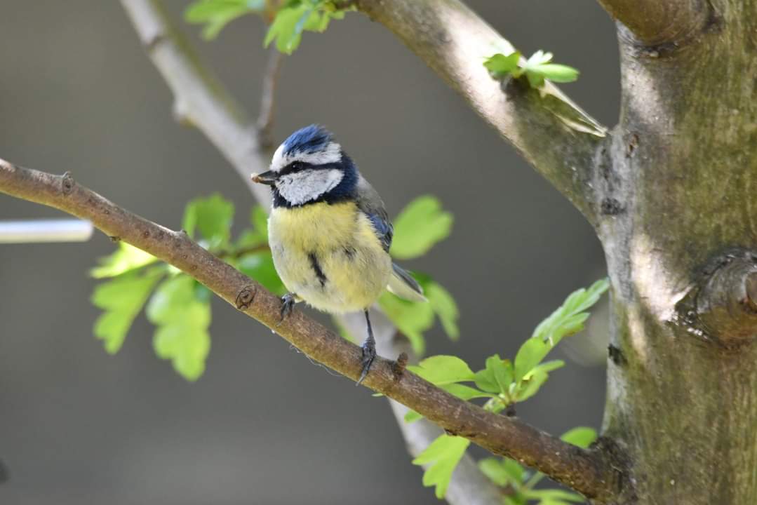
1. What's the distance from my viewpoint to the point at (647, 425) in centimetres? Use a full sentence.
Seen from the camera, the point at (647, 425) lies at a depth of 40.8 cm.
2. the depth at the bird in centimetres? Use a full sentence.
Seen from the camera, the bird lies at a depth of 48.9 cm.
3. what depth is the point at (703, 15) at
I need it in centimetres. Use a full sentence.
From where the picture was taken, the point at (703, 15) is about 38.8 cm away.
4. Calculate the distance from the bird at (329, 233) to the point at (703, 15). I need it in centimetres. Use a full sentence.
A straight line from the bird at (329, 233) to the point at (703, 15) would be 16.4 cm long.
5. From the viewpoint of this shot, is the point at (661, 423) under 20 cm away? (yes/no)
no
6. Estimate depth: the point at (728, 287). I need it in centimetres. Use a full sentence.
From the lens, the point at (728, 287) is about 38.3 cm away.
7. Tell me how far it is between the point at (647, 425) and the point at (728, 287). I need it in centimetres. Use a full sentence.
The point at (728, 287) lies at a distance from the point at (647, 425) of about 5.3 cm.
